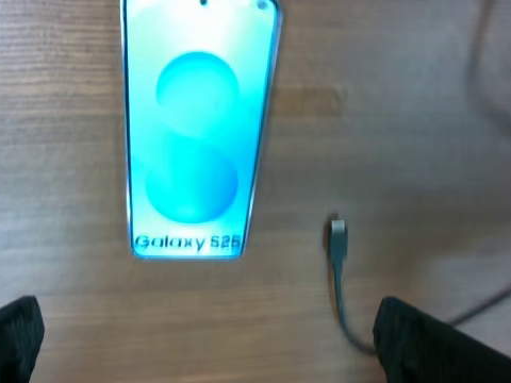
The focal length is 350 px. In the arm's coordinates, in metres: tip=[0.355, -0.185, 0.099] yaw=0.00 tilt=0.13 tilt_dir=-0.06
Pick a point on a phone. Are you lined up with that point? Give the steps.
Phone: at (194, 138)
Spot straight below the gripper: (187, 170)
Offset right in the image ≈ 0.004 m
Offset up in the image ≈ 0.018 m
Image right, in the arm's axes = (cos(yaw), sin(yaw)) = (cos(0.00), sin(0.00)) = (1.000, 0.000)
Image up, in the arm's axes = (-sin(yaw), cos(yaw)) = (0.000, 1.000)
Move = offset right · image right + offset up · image up = 0.004 · (1.000, 0.000) + 0.018 · (0.000, 1.000) = (0.004, 0.018) m
Target = tip + move = (0.355, -0.185) + (0.004, 0.018) = (0.359, -0.167) m
Length of the move = √(0.004² + 0.018²) = 0.018 m
Lined up (within 0.02 m)? 0.018 < 0.02, so yes
